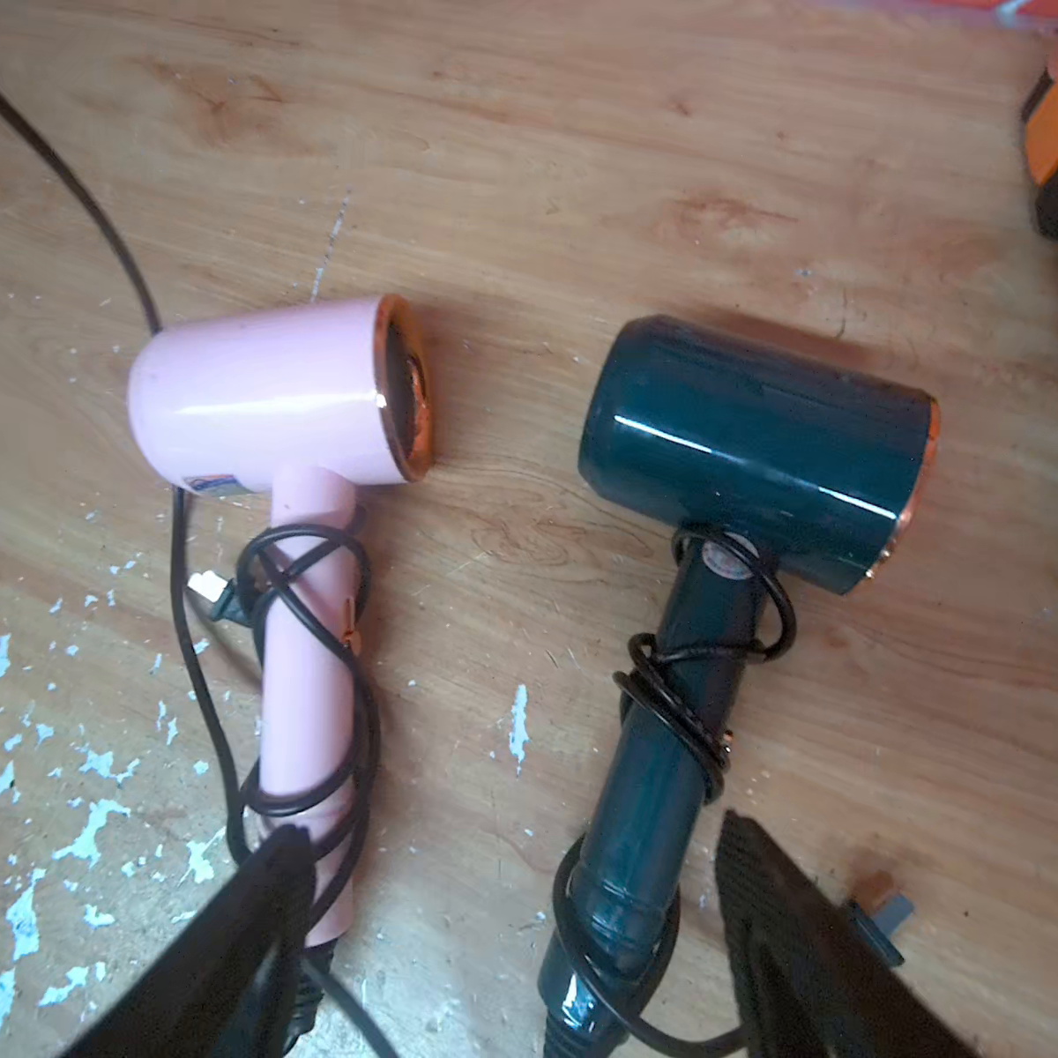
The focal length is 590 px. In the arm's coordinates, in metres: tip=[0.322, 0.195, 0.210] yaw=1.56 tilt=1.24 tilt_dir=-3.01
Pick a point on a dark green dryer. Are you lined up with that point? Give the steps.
Dark green dryer: at (753, 447)
Spot straight below the gripper: (703, 997)
Gap right in the image ~ 0.061 m
Gap up in the image ~ 0.115 m
Image right, in the arm's axes = (cos(yaw), sin(yaw)) = (cos(1.56), sin(1.56)) = (0.011, 1.000)
Image up, in the arm's axes = (-sin(yaw), cos(yaw)) = (-1.000, 0.011)
Move = gap right * image right + gap up * image up = 0.061 * (0.011, 1.000) + 0.115 * (-1.000, 0.011) = (-0.114, 0.062) m
New position = tip + move = (0.322, 0.195) + (-0.114, 0.062) = (0.208, 0.257) m
Distance to move = sqrt((-0.114)**2 + 0.062**2) = 0.130 m
Lined up (within 0.02 m)? 0.130 >= 0.02, so no
